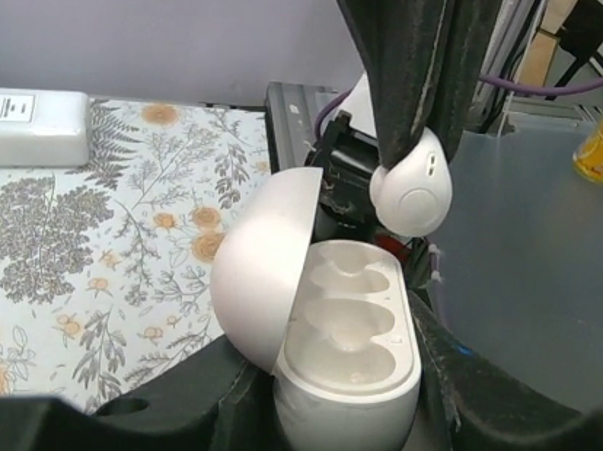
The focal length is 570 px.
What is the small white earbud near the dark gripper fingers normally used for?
It is used for listening to audio such as music or calls.
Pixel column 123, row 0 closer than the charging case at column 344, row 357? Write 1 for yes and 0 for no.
0
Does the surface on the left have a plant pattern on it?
Yes, it does.
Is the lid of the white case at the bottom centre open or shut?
The lid of the white case is open.
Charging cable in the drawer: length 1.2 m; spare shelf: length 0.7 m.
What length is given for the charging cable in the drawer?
The charging cable in the drawer is 1.2 m long.
